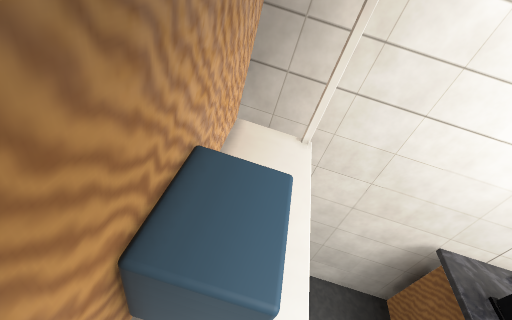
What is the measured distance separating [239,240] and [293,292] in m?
0.27

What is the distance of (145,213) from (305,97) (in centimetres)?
95.7

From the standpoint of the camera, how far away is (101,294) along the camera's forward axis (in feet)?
0.90

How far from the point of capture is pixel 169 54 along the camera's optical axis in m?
0.25

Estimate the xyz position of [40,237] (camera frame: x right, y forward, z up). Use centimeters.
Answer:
(-13.9, 15.8, -5.0)

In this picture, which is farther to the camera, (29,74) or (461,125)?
(461,125)

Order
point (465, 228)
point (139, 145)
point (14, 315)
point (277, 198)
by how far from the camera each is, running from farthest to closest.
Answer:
1. point (465, 228)
2. point (277, 198)
3. point (139, 145)
4. point (14, 315)

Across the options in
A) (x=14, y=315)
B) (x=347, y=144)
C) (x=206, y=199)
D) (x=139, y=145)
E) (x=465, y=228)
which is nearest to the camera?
(x=14, y=315)

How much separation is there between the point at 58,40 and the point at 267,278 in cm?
29.9

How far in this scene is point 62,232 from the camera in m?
0.18

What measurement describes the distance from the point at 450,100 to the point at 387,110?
23.7 centimetres

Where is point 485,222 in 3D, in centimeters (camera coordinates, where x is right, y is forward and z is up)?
(128.8, 137.3, -35.1)

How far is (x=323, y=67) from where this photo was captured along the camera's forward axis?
3.401 feet

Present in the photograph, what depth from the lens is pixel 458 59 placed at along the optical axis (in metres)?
0.93

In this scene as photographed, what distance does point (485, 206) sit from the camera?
51.50 inches

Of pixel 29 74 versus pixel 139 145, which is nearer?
pixel 29 74

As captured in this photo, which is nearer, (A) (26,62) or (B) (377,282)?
(A) (26,62)

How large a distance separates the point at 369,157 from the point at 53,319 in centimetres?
130.6

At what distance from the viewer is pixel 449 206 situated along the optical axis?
1352 millimetres

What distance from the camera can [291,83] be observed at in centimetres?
110.3

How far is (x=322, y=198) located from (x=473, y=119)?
2.630ft

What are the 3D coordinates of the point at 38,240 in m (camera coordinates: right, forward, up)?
(-0.140, 0.157, -0.052)

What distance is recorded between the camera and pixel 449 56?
92.9 centimetres
